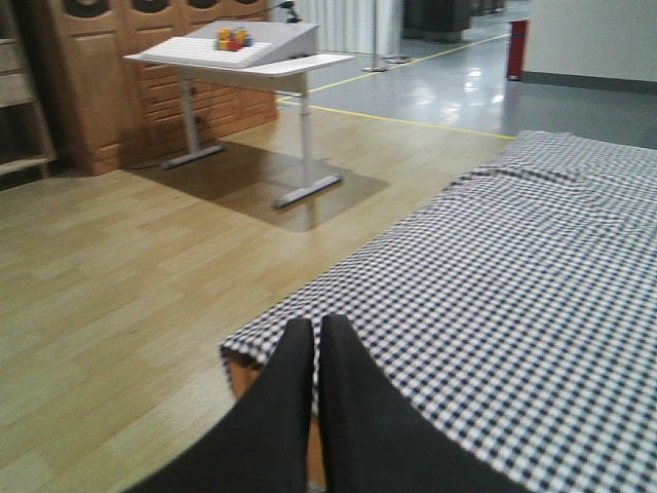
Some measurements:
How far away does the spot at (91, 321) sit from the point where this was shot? Roughly 1.72 m
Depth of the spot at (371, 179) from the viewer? Roughly 2.81 m
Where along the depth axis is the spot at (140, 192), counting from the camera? Roughly 2.75 m
